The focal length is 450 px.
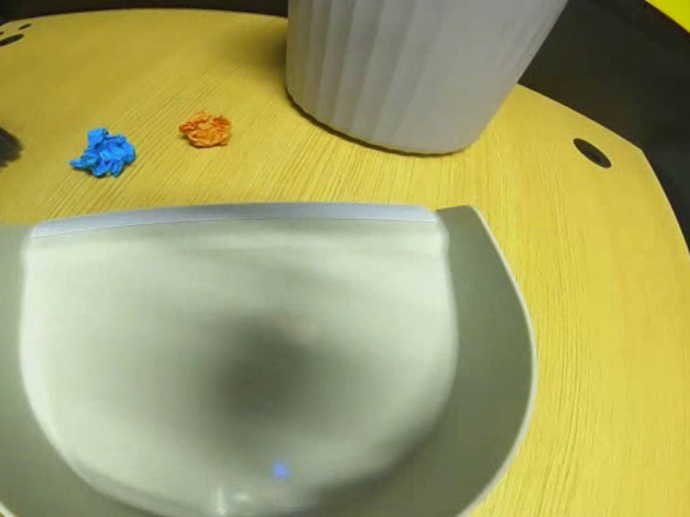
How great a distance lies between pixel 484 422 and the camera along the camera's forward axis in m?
0.137

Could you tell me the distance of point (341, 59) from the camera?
0.956 ft

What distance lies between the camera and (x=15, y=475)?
0.092m

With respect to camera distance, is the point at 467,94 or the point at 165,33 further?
the point at 165,33

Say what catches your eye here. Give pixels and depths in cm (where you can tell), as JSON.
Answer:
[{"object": "white ribbed garbage bin", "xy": [410, 22]}, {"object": "grey-white dustpan", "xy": [241, 375], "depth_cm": 15.5}, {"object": "blue paper", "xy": [105, 149], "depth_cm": 28.1}]

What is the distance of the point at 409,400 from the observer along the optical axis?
0.158m

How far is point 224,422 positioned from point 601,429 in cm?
25.0

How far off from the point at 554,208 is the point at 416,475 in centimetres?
31.3

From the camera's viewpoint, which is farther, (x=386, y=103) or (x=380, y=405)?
(x=386, y=103)

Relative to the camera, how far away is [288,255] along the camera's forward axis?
0.575 ft

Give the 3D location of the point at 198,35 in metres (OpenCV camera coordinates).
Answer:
(-0.151, -0.326, 0.458)

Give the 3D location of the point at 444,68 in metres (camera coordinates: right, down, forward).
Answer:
(0.075, -0.150, 0.269)

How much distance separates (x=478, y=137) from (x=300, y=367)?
300 millimetres

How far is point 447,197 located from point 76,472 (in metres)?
0.314

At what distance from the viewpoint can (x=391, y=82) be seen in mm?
290

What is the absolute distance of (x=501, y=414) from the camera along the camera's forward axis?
0.443 ft

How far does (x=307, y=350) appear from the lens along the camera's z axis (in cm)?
16.4

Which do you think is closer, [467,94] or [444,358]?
[444,358]
